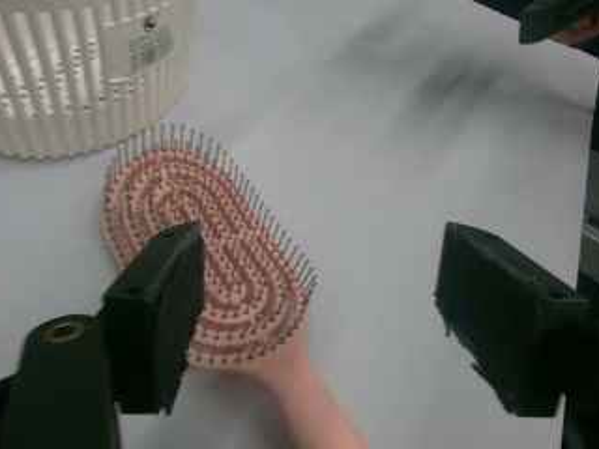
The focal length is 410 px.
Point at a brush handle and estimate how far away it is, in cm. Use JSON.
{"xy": [321, 425], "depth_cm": 14.3}
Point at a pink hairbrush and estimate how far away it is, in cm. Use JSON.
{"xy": [175, 184], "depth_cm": 20.7}
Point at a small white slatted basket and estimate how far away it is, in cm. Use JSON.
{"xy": [42, 77], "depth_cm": 18.0}
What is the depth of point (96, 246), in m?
0.193
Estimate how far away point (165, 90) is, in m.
0.231
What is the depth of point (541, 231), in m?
0.265
